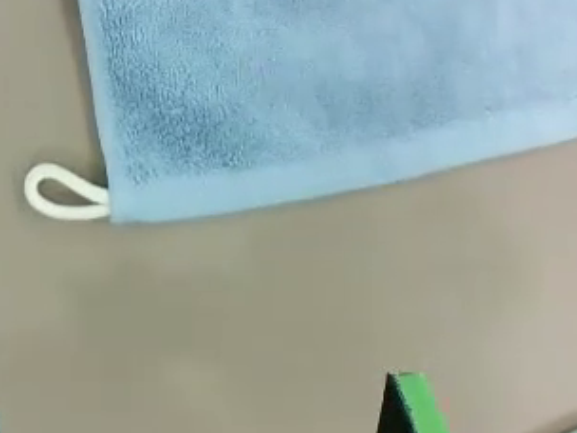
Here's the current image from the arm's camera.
The range from the camera to the spot at pixel [327, 394] is 30.9 cm.
Along the camera's viewing axis, the spot at pixel [10, 380] is 25.3 cm out.
The distance between the lens and the spot at pixel [295, 185] is 27.3 cm.
From the lens, the spot at pixel [321, 346] is about 30.0 cm away.
In camera coordinates, the spot at pixel [443, 21] has a depth of 27.8 cm.
distance from the spot at pixel [507, 259] to the spot at pixel [295, 185] is roughly 12.2 cm
The distance from the camera to the spot at pixel [217, 397] is 28.9 cm.
